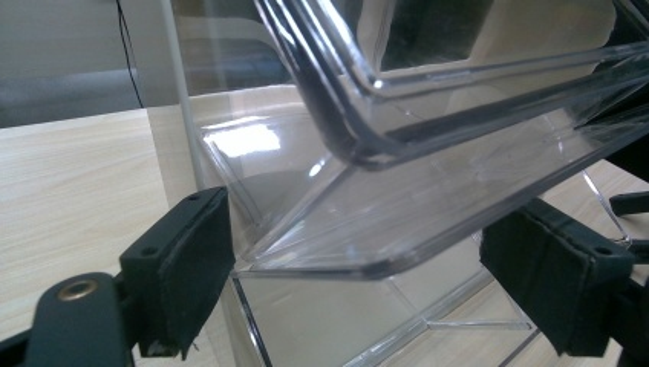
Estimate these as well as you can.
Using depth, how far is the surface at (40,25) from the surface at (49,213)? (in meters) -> That's roughly 1.218 meters.
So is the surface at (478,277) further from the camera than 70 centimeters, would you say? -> No
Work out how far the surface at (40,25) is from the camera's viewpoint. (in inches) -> Around 42.9 inches.
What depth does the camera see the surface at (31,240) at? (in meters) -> Approximately 0.248 meters.
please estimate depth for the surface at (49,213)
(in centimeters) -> That's 26.9 centimeters.
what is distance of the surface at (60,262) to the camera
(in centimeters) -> The depth is 23.9 centimeters.
